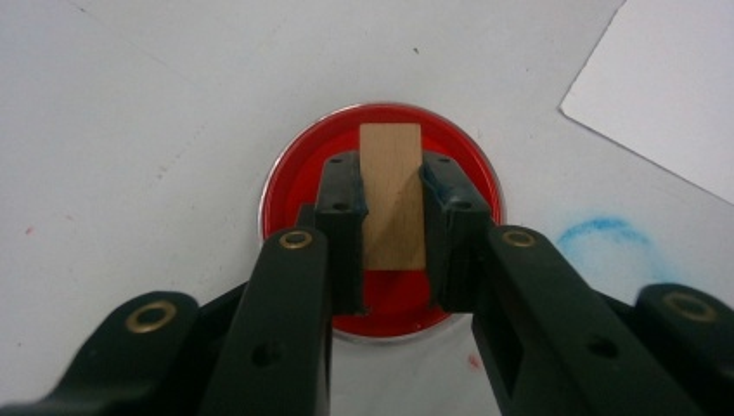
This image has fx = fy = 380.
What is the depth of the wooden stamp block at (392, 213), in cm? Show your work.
Physical span ≈ 4.0 cm
Edges: (389, 123), (394, 270)
Apparent span = √((394 − 389)² + (270 − 123)²) = 147 px
Distance from the camera = focal length × physical span / apparent span = 380 × 4.0 / 147 = 10.3 cm
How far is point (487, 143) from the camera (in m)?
0.138
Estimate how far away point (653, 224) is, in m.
0.128
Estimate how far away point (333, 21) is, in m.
0.154
